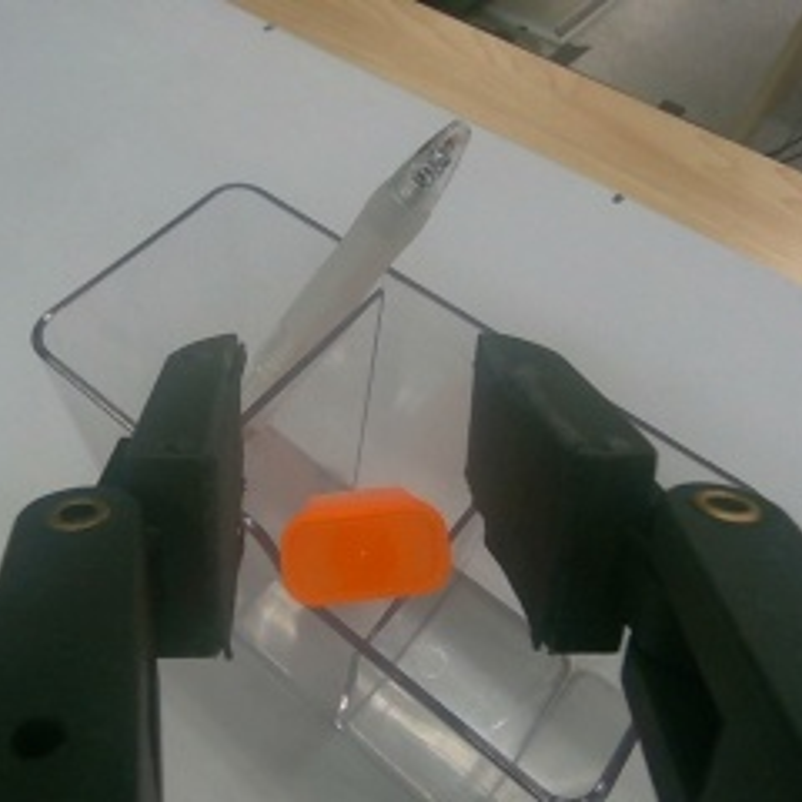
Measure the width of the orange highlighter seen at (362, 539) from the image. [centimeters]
1.5
